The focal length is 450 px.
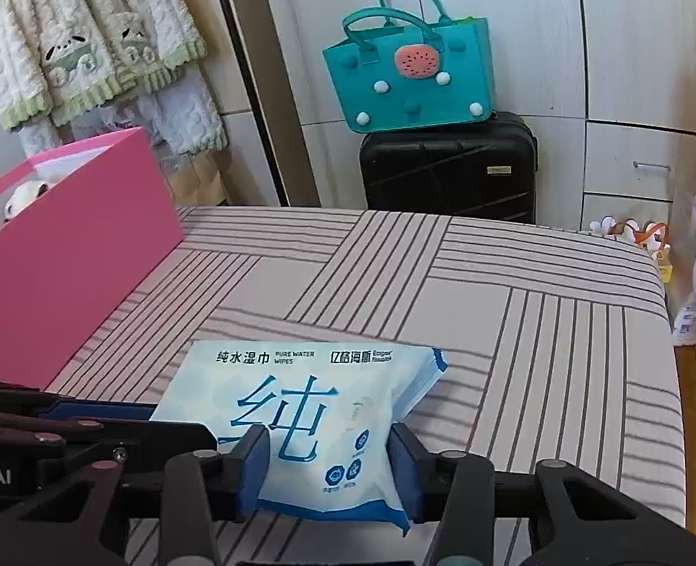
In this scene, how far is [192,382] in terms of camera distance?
18.9 cm

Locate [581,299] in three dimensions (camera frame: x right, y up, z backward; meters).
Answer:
(0.138, -0.007, -0.246)

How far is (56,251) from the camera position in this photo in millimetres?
265

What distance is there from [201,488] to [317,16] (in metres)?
1.075

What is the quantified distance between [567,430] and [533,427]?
16 mm

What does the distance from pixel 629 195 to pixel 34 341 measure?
116.7 centimetres

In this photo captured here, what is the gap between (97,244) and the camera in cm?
30.0

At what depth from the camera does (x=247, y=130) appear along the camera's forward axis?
1298mm

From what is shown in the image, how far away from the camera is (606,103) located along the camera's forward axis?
0.846m

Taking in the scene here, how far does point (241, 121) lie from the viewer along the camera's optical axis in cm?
128.3

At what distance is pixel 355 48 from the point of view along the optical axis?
0.785 meters

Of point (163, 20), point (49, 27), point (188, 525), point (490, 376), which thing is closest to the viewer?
point (188, 525)

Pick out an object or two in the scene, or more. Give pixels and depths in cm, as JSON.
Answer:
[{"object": "black suitcase", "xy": [450, 172], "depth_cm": 84.7}, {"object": "pink box", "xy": [43, 276], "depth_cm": 25.7}, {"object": "fluffy cardigan", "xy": [79, 25], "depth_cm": 79.9}, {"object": "teal handbag", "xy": [407, 74], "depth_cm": 78.4}]

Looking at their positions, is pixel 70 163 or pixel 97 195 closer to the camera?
pixel 97 195

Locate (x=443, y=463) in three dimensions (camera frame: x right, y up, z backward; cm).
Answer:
(2.3, -4.2, -10.1)

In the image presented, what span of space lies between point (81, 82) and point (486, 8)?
0.903 metres

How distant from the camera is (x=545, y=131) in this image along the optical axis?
3.097ft

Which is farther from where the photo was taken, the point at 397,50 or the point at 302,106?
the point at 302,106
